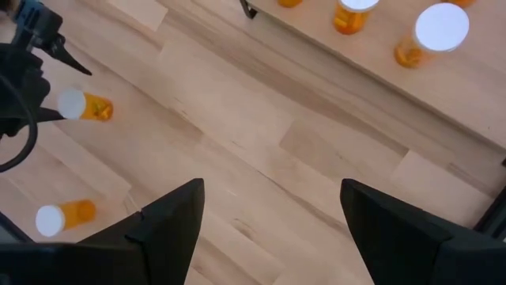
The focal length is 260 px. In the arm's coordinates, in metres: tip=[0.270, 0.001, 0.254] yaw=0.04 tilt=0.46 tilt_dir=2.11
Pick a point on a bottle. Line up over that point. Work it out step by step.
Bottle: at (353, 22)
Going straight down, the gripper lands at: (301, 163)
Error right in the image ≈ 0.064 m
Error up in the image ≈ 0.166 m
Image right, in the arm's axes = (cos(yaw), sin(yaw)) = (cos(0.04), sin(0.04)) = (0.999, 0.040)
Image up, in the arm's axes = (-sin(yaw), cos(yaw)) = (-0.040, 0.999)
Move = error right × image right + error up × image up = 0.064 × (0.999, 0.040) + 0.166 × (-0.040, 0.999) = (0.057, 0.168) m
Target = tip + move = (0.270, 0.001) + (0.057, 0.168) = (0.327, 0.169) m
Length of the move = √(0.057² + 0.168²) = 0.177 m
Lined up to begin with (within 0.02 m)? 0.177 ≥ 0.02, so no
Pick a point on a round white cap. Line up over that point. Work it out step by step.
Round white cap: at (441, 27)
Going straight down, the gripper lands at: (301, 163)
Error right in the image ≈ 0.134 m
Error up in the image ≈ 0.133 m
Image right, in the arm's axes = (cos(yaw), sin(yaw)) = (cos(0.04), sin(0.04)) = (0.999, 0.040)
Image up, in the arm's axes = (-sin(yaw), cos(yaw)) = (-0.040, 0.999)
Move = error right × image right + error up × image up = 0.134 × (0.999, 0.040) + 0.133 × (-0.040, 0.999) = (0.129, 0.138) m
Target = tip + move = (0.270, 0.001) + (0.129, 0.138) = (0.399, 0.139) m
Length of the move = √(0.129² + 0.138²) = 0.189 m
Lined up to begin with (within 0.02 m)? 0.189 ≥ 0.02, so no
